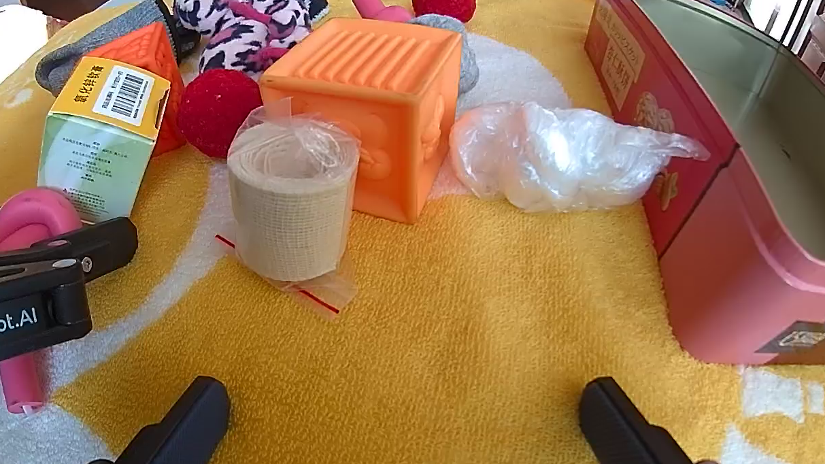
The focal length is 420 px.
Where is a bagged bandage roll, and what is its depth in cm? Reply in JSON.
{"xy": [292, 199], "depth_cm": 10.4}
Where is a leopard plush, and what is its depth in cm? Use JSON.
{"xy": [238, 15], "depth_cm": 19.6}
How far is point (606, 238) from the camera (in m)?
0.147
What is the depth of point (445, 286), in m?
0.133
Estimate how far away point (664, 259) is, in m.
0.135
